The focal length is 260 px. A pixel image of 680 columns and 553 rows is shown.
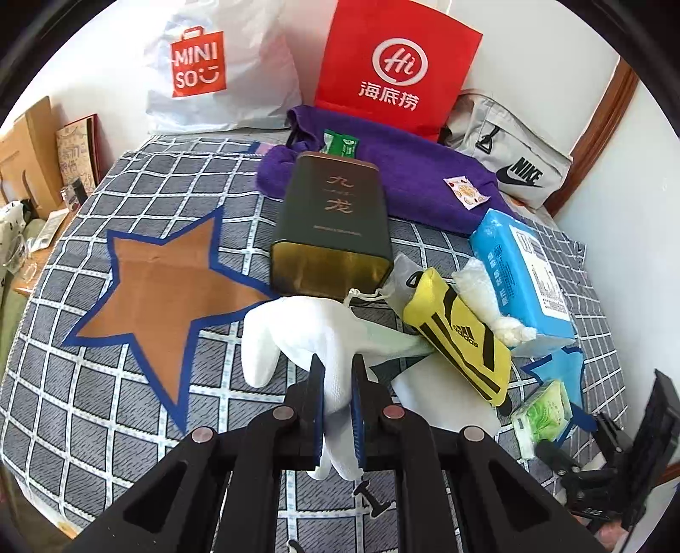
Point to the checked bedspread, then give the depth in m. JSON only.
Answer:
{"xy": [128, 404], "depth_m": 0.124}

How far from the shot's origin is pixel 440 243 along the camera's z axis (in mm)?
276

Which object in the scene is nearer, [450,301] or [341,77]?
[450,301]

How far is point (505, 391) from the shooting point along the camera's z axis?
15.0 cm

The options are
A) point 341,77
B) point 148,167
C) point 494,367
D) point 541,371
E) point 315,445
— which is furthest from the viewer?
point 341,77

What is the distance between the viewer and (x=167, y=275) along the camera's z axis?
181 millimetres

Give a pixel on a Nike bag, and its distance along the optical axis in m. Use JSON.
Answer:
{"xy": [510, 149], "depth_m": 0.357}

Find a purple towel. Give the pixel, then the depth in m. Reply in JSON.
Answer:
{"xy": [404, 179], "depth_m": 0.328}

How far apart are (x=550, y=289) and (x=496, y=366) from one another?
0.418 ft

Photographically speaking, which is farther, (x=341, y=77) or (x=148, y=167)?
(x=341, y=77)

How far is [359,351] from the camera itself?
0.116m

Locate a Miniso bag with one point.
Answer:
(212, 67)

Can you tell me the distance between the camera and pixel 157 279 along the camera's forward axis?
177 mm

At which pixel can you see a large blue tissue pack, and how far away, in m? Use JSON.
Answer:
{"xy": [522, 272], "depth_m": 0.204}

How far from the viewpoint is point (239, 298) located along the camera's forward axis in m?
0.188

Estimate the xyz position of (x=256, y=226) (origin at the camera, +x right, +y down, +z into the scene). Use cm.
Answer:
(-7.2, -6.3, 22.4)

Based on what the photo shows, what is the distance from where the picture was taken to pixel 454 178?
0.365 meters

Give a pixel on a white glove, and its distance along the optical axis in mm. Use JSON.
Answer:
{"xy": [293, 335], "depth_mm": 124}

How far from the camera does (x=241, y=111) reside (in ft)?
0.923

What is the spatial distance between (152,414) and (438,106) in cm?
52.8

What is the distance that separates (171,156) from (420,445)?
38.4 cm

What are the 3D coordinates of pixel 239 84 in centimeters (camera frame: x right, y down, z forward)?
(-12.4, -27.1, 23.7)

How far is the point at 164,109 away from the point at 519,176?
0.647 m
